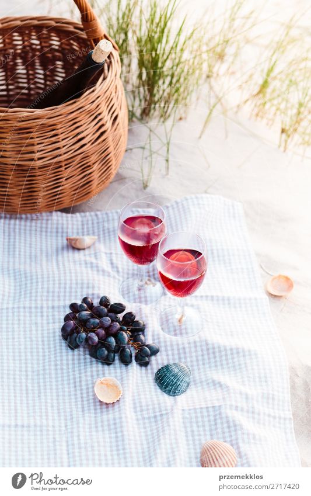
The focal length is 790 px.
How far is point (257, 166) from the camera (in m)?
1.583
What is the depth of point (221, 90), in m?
1.739
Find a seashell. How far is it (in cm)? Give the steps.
Pixel: (217, 454)
Opposite edges: (201, 453), (237, 457)
Size in pixels = √((237 − 201)² + (457 − 453)²) = 36 px
True size ≈ 5.0 cm
Depth = focal length × true size ÷ size in pixels = 790 × 5.0 ÷ 36 = 109.7 cm
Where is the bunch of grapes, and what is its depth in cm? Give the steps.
Pixel: (107, 332)
Opposite edges: (66, 315), (156, 353)
Size in pixels = √((156 − 66)² + (353 − 315)²) = 98 px
True size ≈ 14.7 cm
Depth = focal length × true size ÷ size in pixels = 790 × 14.7 ÷ 98 = 118.5 cm
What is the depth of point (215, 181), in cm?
153.9
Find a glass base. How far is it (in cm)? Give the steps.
Pixel: (141, 290)
Opposite edges: (119, 289), (163, 291)
Size in pixels = √((163 − 119)² + (291 − 289)²) = 44 px
True size ≈ 7.1 cm
Depth = focal length × true size ÷ size in pixels = 790 × 7.1 ÷ 44 = 127.5 cm
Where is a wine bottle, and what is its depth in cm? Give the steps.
Pixel: (74, 79)
Opposite edges: (30, 108), (112, 47)
Size in pixels = √((112 − 30)² + (108 − 47)²) = 102 px
True size ≈ 17.2 cm
Depth = focal length × true size ÷ size in pixels = 790 × 17.2 ÷ 102 = 133.2 cm
